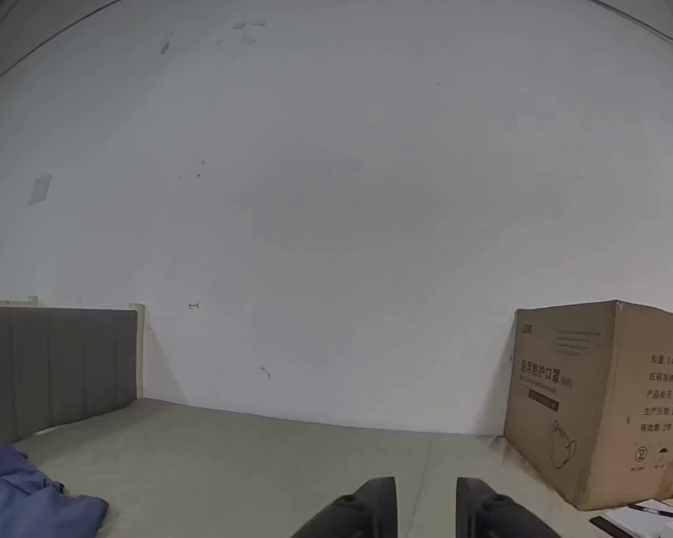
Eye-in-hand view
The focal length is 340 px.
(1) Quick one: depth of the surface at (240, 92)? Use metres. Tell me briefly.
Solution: Seen from the camera, the surface at (240, 92) lies at a depth of 1.448 m.
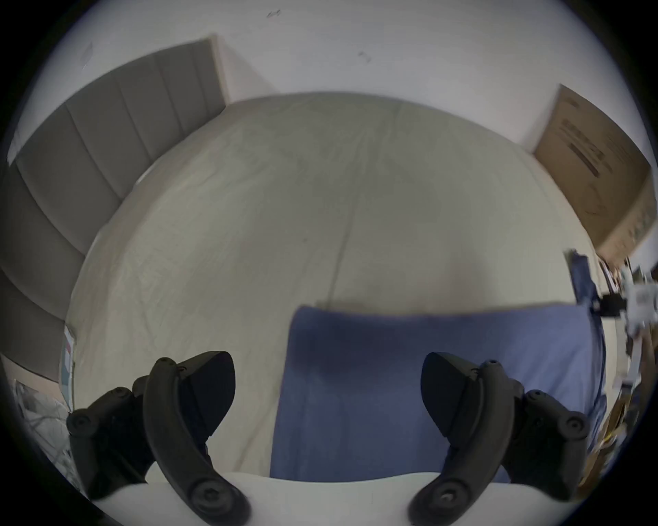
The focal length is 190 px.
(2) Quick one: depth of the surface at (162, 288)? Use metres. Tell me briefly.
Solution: Seen from the camera, the surface at (162, 288) lies at a depth of 0.165 m.
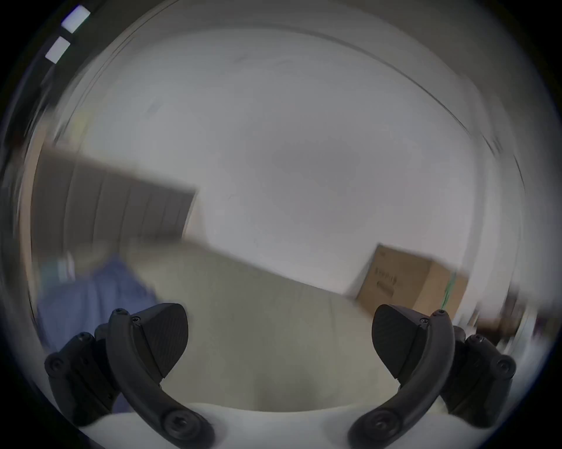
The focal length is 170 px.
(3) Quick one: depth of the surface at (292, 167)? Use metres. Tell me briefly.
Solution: Seen from the camera, the surface at (292, 167) lies at a depth of 1.193 m.
